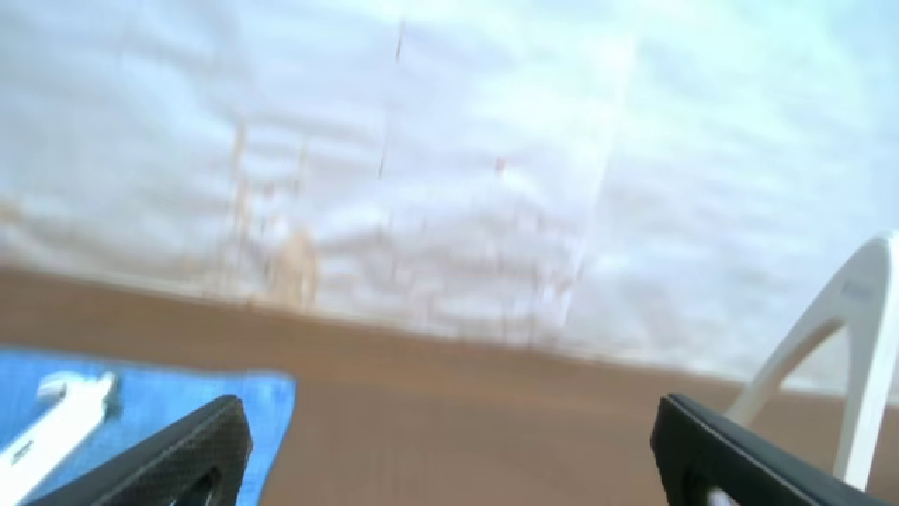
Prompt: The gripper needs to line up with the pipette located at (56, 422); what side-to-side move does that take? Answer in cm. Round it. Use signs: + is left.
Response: +30

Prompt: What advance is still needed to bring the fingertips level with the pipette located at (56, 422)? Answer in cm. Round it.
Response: 16

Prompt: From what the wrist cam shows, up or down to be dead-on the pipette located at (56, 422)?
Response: down

